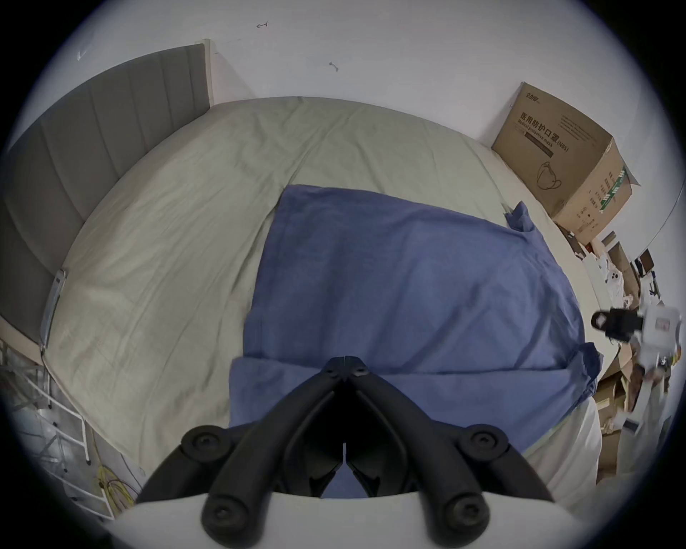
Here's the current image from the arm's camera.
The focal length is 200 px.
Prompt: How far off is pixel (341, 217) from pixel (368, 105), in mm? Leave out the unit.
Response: 814

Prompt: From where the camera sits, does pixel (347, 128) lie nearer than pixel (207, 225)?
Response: No.

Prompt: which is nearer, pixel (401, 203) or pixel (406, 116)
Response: pixel (401, 203)

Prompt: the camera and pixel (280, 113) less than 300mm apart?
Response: No.

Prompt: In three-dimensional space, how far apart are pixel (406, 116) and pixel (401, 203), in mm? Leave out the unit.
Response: 711

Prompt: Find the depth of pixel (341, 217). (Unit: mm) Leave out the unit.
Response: 262

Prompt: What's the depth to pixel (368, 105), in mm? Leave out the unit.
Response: 692

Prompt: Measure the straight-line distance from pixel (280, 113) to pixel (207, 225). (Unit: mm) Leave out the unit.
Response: 525

